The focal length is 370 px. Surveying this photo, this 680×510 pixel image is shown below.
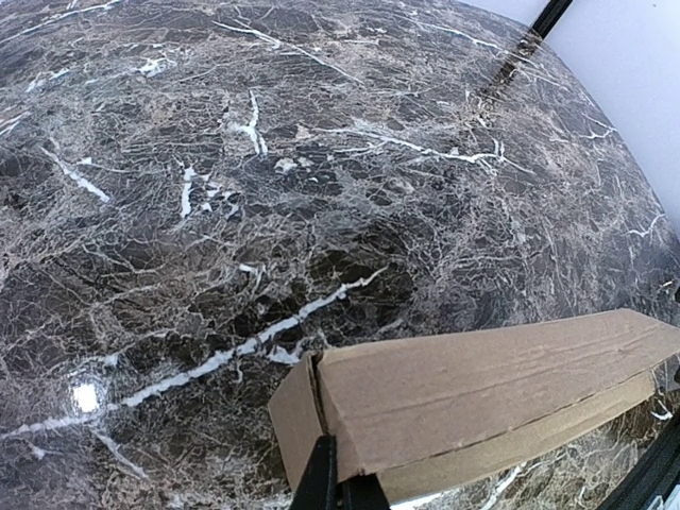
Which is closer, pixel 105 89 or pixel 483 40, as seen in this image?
pixel 105 89

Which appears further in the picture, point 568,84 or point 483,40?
point 568,84

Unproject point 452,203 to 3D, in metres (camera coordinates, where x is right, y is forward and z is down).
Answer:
(0.095, 0.275, -0.042)

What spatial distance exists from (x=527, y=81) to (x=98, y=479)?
621 millimetres

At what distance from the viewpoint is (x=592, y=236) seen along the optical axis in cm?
31.8

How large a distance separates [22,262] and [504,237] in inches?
13.76

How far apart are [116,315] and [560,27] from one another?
936mm

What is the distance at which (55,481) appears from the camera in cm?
12.7

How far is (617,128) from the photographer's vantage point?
49.4cm

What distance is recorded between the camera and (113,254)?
7.48 inches

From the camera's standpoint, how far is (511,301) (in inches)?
9.86

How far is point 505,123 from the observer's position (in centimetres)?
35.5

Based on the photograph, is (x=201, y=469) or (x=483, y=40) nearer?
(x=201, y=469)

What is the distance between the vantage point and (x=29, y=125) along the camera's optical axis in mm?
207

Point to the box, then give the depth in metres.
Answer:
[478,383], 0.102 metres

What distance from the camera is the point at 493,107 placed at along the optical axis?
36.2 cm

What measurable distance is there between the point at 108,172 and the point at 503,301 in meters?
0.294

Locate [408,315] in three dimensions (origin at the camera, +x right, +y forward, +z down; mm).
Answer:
(49, 224, 37)
